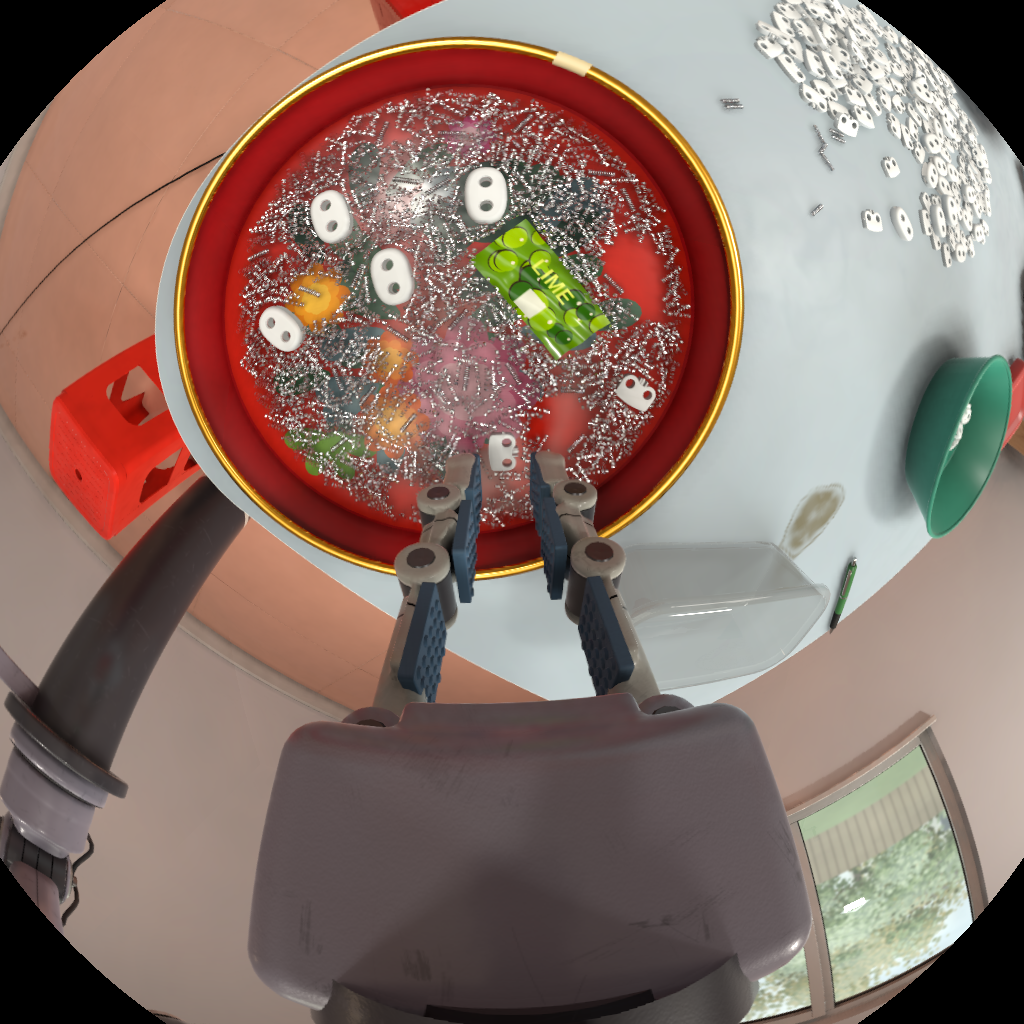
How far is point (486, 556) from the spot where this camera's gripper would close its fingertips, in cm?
5.9

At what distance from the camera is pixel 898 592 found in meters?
1.116

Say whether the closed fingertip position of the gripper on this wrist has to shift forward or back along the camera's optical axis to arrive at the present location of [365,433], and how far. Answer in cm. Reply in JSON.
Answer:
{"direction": "forward", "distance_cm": 2.4}

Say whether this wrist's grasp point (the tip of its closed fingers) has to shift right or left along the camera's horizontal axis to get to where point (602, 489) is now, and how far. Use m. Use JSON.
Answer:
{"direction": "right", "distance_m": 0.048}

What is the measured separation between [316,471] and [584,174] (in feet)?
0.610

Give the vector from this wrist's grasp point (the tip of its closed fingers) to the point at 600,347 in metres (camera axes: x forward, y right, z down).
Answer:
(0.006, 0.040, -0.066)

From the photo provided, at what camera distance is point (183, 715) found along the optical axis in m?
1.020

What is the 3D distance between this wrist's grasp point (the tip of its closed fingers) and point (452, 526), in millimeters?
35

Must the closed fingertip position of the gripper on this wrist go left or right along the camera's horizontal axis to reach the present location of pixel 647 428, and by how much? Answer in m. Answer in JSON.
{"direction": "right", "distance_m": 0.067}

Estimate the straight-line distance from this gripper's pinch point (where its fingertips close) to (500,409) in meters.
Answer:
0.043

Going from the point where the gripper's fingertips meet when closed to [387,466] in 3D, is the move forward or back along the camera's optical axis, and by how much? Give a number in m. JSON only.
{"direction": "forward", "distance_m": 0.035}

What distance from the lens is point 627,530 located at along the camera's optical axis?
0.687 ft

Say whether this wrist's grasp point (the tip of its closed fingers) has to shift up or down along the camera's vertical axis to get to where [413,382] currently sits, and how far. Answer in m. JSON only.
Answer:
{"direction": "up", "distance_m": 0.052}

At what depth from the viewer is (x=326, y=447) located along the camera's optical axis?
16.7 centimetres

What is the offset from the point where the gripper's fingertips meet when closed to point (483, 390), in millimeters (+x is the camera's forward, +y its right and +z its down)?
(16, -10, -48)

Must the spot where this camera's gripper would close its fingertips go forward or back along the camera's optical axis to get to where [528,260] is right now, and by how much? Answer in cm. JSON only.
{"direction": "back", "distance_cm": 1.8}

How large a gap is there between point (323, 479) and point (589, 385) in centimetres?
14.0

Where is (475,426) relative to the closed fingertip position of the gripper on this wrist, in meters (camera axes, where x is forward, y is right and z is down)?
(0.026, -0.015, -0.034)

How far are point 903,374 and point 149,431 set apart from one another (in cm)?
112.6

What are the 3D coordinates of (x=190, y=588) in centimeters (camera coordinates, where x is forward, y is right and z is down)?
(34.9, -41.8, 9.9)
